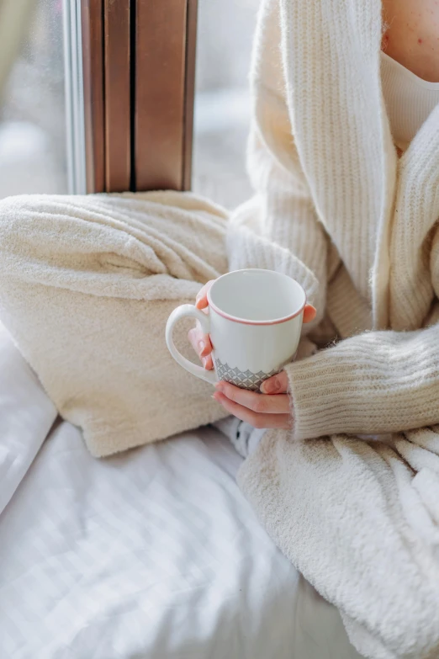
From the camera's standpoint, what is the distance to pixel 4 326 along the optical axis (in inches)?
33.9

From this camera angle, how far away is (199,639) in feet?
2.14

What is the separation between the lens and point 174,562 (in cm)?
71

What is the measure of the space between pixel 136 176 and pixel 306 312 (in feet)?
1.31

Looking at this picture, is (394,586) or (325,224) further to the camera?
(325,224)

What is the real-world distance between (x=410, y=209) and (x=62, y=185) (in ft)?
1.68

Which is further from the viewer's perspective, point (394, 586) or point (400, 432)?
point (400, 432)

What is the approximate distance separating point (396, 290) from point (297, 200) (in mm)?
189

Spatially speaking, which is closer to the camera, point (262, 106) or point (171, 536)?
point (171, 536)

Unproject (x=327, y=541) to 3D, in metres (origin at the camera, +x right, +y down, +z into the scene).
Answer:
(0.11, 0.22, 0.69)

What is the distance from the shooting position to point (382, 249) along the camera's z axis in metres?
0.81

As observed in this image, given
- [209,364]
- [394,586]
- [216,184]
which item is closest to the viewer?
[394,586]

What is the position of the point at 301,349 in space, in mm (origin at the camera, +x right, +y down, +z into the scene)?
(107, 26, 877)

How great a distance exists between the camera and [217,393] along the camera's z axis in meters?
0.73

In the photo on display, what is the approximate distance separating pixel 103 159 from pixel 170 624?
621mm

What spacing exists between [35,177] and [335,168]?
0.43 m

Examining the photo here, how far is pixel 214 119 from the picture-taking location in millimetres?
1164

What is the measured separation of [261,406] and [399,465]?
0.16 m

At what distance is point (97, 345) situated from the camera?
0.84 metres

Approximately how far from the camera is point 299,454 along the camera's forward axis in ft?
2.48

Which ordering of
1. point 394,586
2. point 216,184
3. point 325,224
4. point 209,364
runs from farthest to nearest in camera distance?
point 216,184 → point 325,224 → point 209,364 → point 394,586

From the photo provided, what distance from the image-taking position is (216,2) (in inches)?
38.7

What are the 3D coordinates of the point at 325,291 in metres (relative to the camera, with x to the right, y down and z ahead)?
(0.14, -0.05, 0.89)
